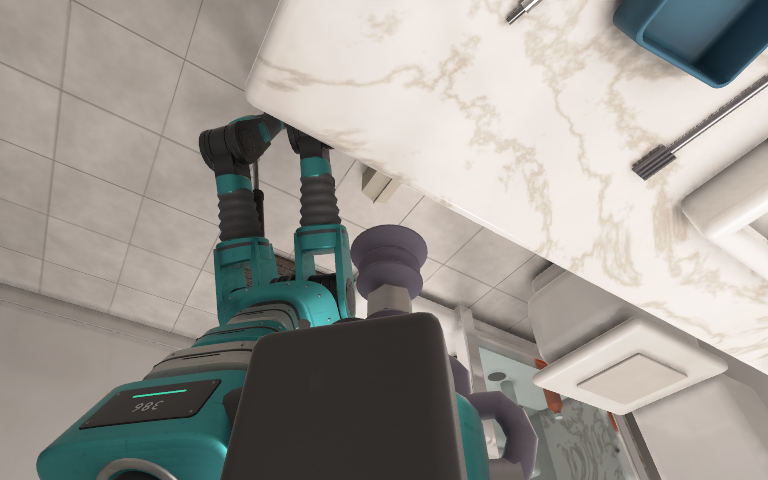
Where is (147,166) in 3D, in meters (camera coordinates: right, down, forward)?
(-0.844, -0.262, 1.496)

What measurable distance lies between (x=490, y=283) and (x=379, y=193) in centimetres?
81.7

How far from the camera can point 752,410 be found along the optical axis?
1.464 meters

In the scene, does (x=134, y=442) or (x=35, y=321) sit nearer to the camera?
(x=134, y=442)

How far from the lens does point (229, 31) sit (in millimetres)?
1187

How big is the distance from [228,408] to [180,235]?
4.814 ft

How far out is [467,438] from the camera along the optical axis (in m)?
0.079

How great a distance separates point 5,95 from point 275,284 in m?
1.225

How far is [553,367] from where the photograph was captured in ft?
4.896

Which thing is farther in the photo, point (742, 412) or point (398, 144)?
point (742, 412)

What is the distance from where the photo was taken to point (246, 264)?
912 millimetres

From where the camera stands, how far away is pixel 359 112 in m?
0.406

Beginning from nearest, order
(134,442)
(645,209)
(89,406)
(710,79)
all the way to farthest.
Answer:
(710,79)
(134,442)
(645,209)
(89,406)

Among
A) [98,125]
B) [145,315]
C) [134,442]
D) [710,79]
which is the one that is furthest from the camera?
[145,315]

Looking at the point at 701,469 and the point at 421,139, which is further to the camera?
the point at 701,469

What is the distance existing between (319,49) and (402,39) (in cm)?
7.3

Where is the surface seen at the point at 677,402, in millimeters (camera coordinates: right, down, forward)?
(1095, 606, 1563)

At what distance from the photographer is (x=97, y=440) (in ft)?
1.388

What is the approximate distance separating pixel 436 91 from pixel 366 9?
9.4cm

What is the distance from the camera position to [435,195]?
47.7 centimetres

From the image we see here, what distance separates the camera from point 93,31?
1185 millimetres

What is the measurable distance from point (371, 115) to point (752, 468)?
169.8 centimetres

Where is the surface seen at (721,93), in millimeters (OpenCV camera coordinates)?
(318, -138, 395)
